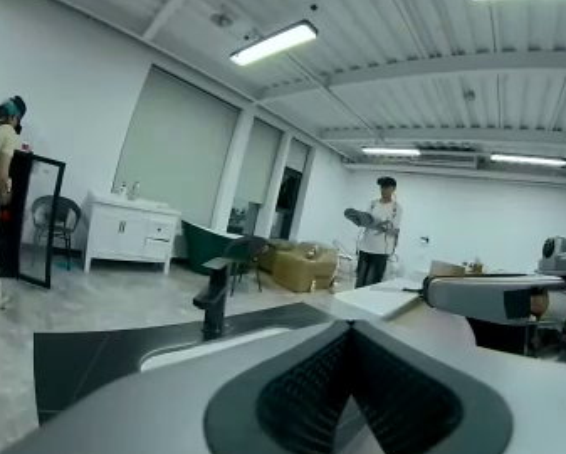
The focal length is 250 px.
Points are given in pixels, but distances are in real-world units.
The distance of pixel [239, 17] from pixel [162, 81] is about 5.0 ft.
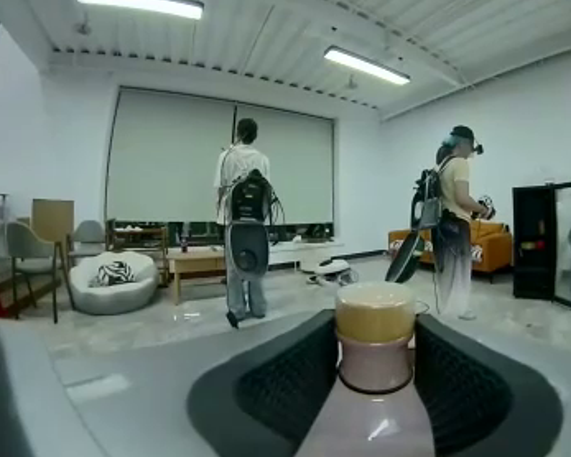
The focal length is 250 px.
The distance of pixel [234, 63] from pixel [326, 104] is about 5.4 ft.
